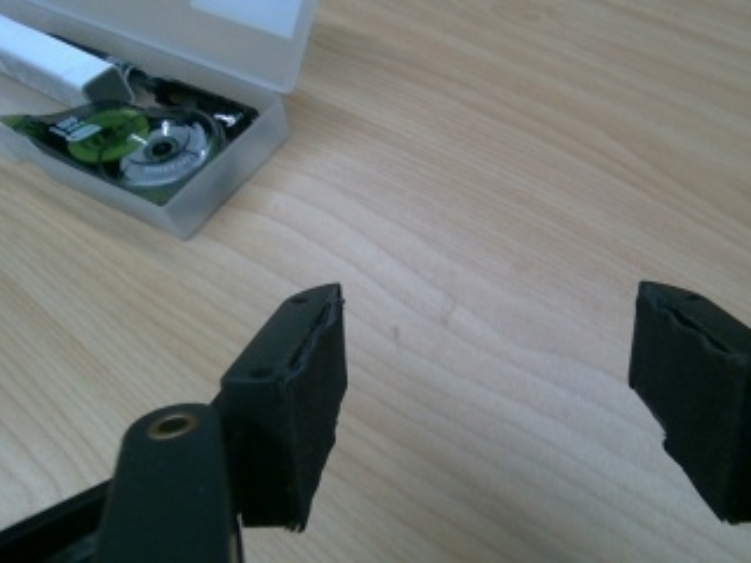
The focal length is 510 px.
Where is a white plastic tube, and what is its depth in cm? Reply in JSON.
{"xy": [78, 78], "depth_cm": 21.7}
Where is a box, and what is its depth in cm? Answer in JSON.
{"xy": [224, 45], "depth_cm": 22.6}
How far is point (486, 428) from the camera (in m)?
0.162
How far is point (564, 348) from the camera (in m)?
0.176
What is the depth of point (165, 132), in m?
0.208
